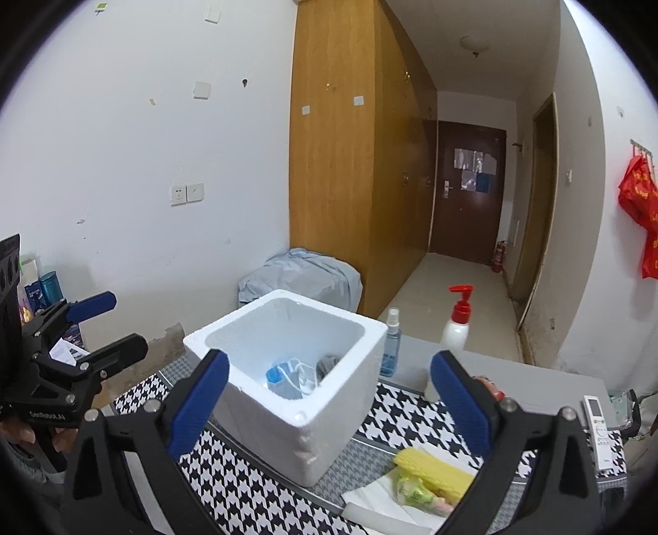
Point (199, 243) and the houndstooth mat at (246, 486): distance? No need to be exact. About 1.1 m.
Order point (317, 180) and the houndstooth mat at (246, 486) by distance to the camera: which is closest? The houndstooth mat at (246, 486).
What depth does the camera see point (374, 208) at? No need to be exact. About 1.4 m.
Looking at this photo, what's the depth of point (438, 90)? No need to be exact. About 2.7 m.
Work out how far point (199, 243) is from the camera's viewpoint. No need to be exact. About 1.1 m.
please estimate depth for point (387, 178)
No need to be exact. About 1.5 m.
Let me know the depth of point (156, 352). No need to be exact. About 1.0 m.
